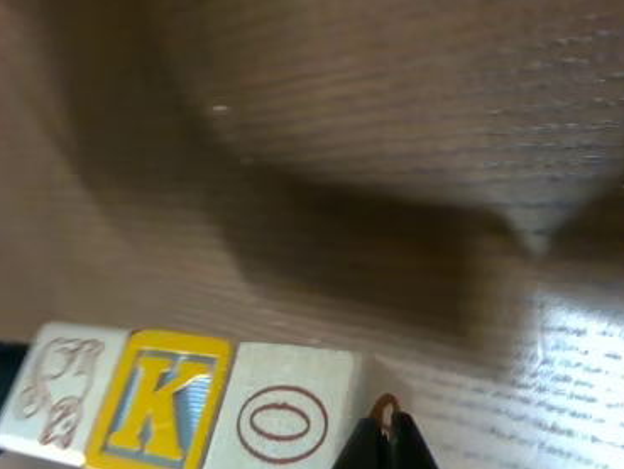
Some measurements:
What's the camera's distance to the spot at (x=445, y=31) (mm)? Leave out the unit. 117
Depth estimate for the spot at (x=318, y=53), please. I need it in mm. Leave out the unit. 143
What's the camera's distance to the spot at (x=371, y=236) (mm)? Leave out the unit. 144
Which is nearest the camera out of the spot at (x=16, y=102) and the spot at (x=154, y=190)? spot at (x=154, y=190)
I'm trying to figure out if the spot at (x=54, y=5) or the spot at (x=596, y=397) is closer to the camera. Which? spot at (x=596, y=397)
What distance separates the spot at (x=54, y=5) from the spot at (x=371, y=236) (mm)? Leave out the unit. 169
